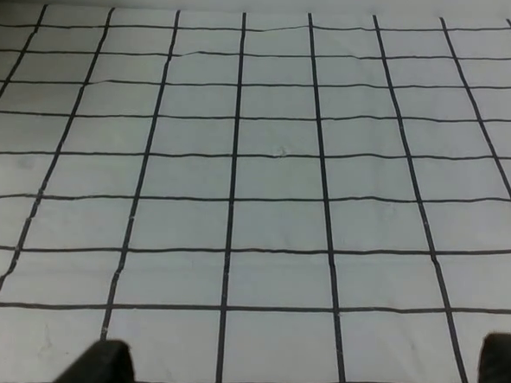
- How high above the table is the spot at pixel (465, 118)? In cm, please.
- 0.0 cm
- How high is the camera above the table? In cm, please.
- 23.9 cm
